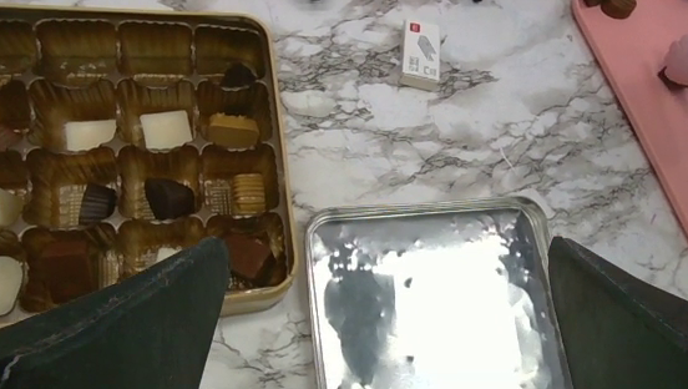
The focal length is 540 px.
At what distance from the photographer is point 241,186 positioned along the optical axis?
341 millimetres

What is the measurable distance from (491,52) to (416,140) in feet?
0.393

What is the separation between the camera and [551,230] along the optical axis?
0.411 metres

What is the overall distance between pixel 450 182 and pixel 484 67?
117 mm

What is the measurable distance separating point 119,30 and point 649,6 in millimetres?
502

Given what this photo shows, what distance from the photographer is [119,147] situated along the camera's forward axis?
0.311 meters

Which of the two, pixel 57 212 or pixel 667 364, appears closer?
pixel 667 364

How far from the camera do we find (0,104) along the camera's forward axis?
0.324m

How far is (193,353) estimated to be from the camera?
0.131 metres

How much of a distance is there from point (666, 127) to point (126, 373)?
51.2 centimetres

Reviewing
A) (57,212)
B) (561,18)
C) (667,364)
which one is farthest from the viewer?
(561,18)

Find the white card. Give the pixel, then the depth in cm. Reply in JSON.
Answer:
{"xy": [421, 54], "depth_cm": 42.4}

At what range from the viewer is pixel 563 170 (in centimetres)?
43.3

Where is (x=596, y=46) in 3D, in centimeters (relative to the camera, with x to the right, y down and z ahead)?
(23.8, -14.0, 47.9)

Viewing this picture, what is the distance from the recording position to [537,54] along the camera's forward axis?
1.548ft

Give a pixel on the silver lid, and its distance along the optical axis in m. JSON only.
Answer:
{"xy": [440, 338], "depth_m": 0.362}

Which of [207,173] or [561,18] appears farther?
[561,18]

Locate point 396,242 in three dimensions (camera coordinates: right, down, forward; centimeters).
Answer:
(3.8, 3.4, 38.0)

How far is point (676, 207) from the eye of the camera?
1.435ft
